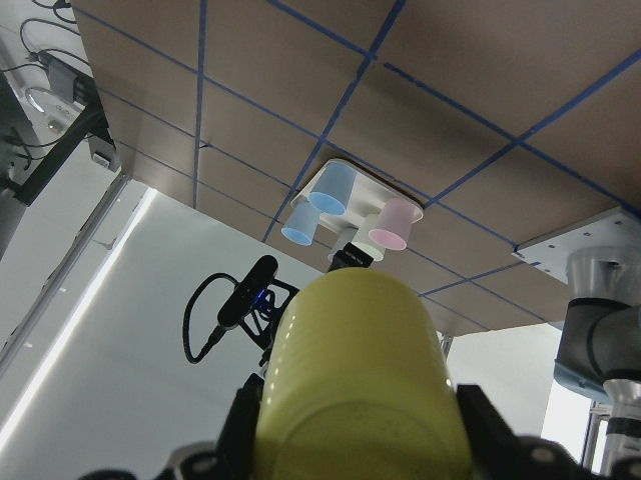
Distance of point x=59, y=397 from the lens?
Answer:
2254 mm.
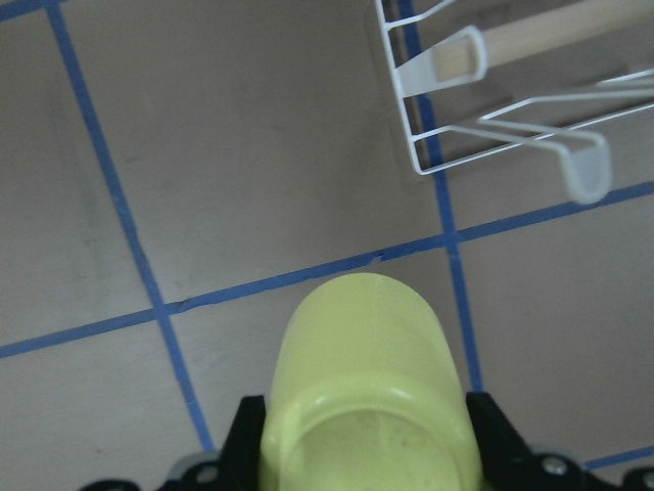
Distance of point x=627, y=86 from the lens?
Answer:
360 mm.
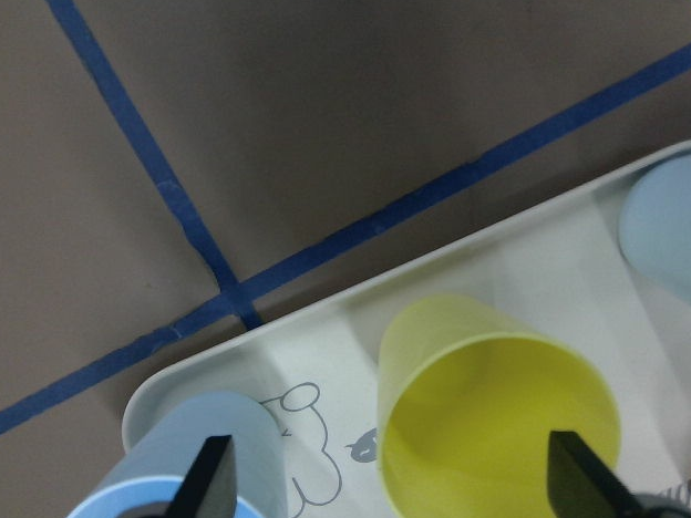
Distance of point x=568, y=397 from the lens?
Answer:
182 mm.
